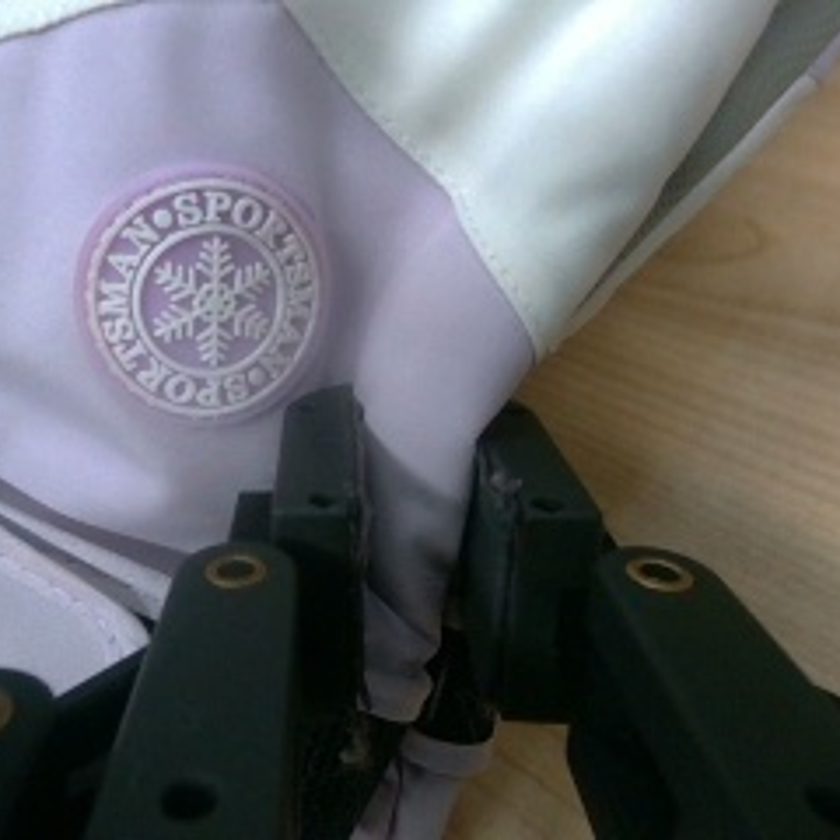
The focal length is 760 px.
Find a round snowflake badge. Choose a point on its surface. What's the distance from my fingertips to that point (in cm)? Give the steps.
Where the fingertips would meet: at (388, 463), depth ~ 11.2 cm
Round snowflake badge: at (204, 295), depth ~ 8.8 cm
Forward = object depth - fingertip depth = 8.8 - 11.2 = -2.4 cm
Right of the fingertips ~ -2.3 cm
Down from the fingertips ~ -2.1 cm
Straight-line distance = sqrt(forward**2 + right**2 + down**2) = sqrt((-2.4)**2 + (-2.3)**2 + (-2.1)**2) = 3.9 cm
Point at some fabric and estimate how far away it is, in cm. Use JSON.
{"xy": [411, 526], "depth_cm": 9.3}
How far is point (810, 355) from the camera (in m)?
0.149
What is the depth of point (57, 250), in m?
0.086
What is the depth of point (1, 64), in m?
0.082
